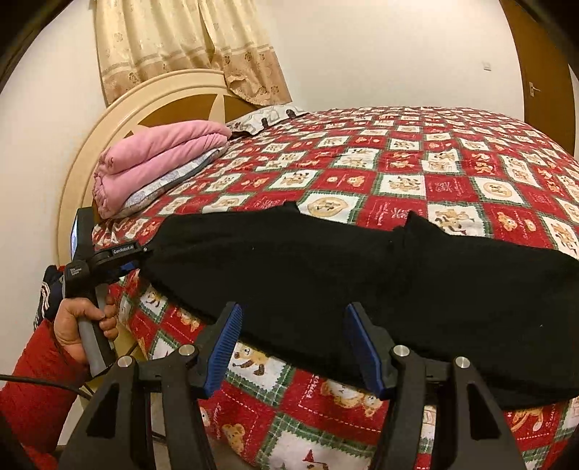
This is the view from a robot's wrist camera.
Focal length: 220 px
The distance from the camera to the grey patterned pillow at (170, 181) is 24.7 in.
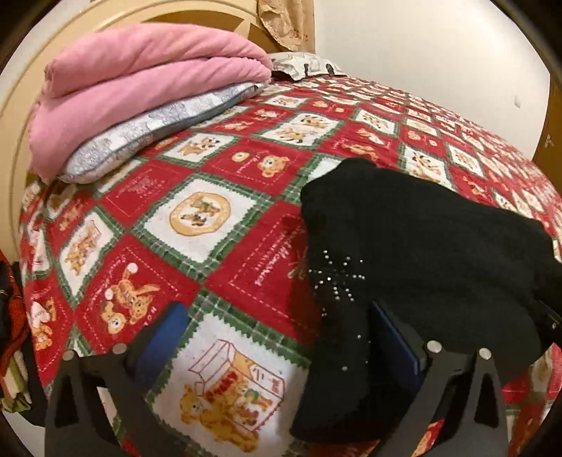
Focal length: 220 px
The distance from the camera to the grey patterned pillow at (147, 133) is 9.5 in.
